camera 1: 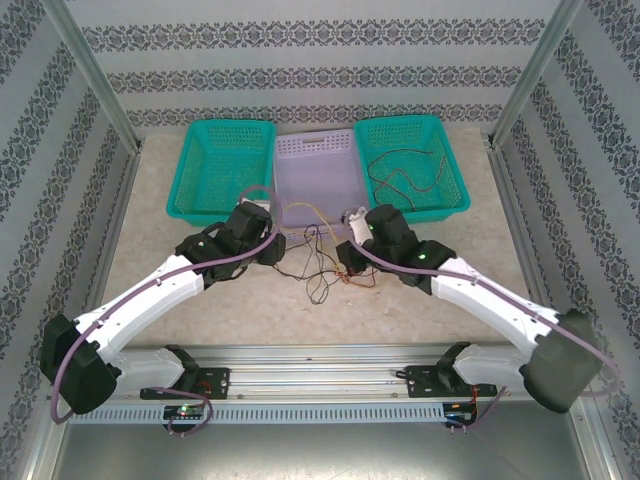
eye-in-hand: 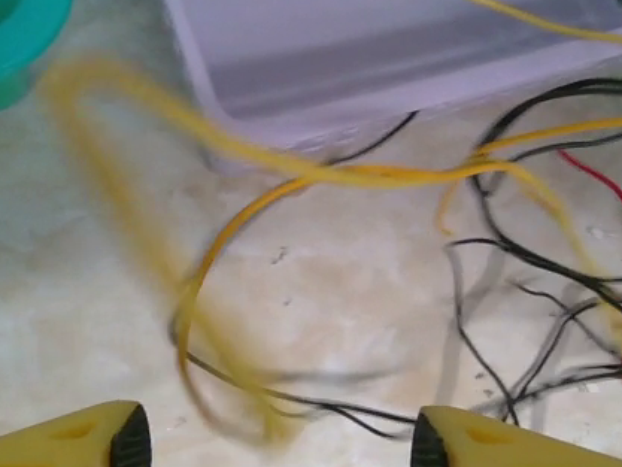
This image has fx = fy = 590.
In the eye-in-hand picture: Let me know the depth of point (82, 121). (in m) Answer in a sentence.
The z-distance from the camera to point (82, 121) is 0.265 metres.
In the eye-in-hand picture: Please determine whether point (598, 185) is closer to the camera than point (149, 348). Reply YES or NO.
NO.
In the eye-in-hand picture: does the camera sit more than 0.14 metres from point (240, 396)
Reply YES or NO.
YES.
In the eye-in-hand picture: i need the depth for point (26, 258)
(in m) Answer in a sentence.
The distance between the lens and point (26, 258) is 0.247 metres.
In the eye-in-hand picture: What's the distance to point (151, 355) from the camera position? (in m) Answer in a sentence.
The distance from the camera to point (151, 355) comes out to 0.251 metres.
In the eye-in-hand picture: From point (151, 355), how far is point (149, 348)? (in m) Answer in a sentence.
Point (151, 355) and point (149, 348) are 0.003 metres apart.
